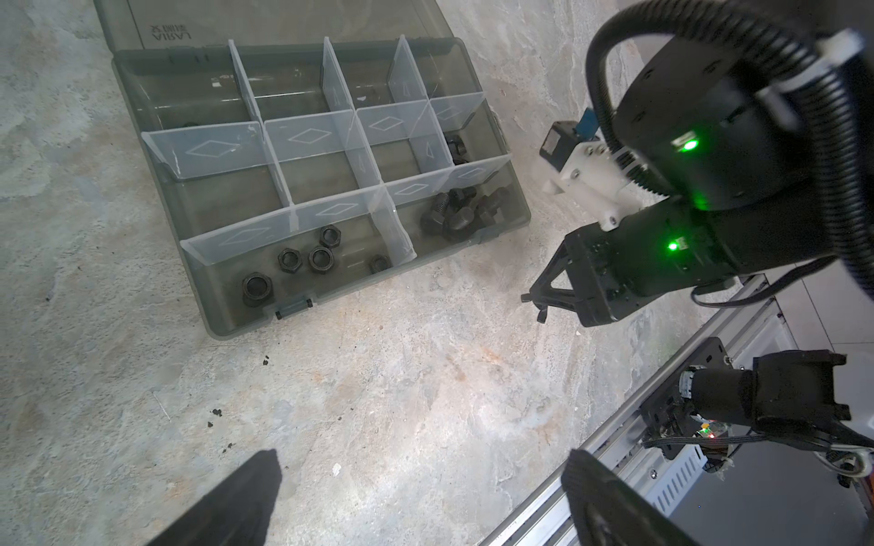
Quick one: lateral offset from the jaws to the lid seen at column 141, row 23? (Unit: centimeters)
left 22.2 cm
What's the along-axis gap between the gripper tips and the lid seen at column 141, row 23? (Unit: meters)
roughly 0.239 m
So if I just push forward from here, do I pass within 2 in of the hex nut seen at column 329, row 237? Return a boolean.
false
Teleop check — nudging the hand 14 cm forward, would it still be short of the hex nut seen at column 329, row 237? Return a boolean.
true
